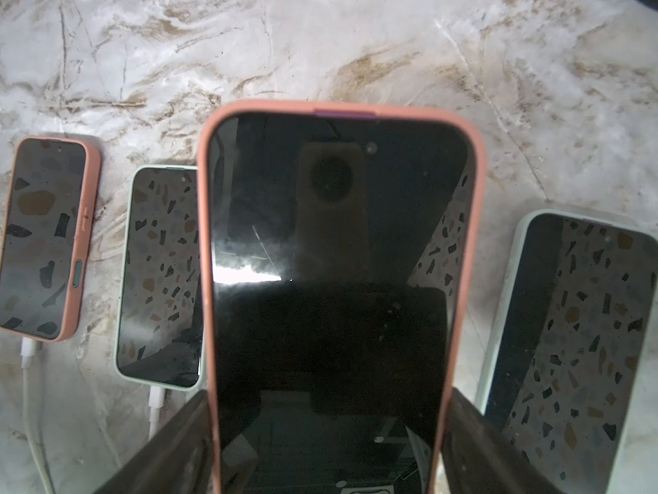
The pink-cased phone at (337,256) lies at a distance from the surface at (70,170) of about 10.0 in.
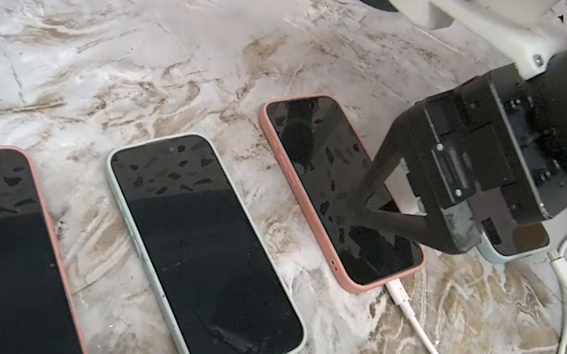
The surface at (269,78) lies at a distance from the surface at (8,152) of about 8.1 in.
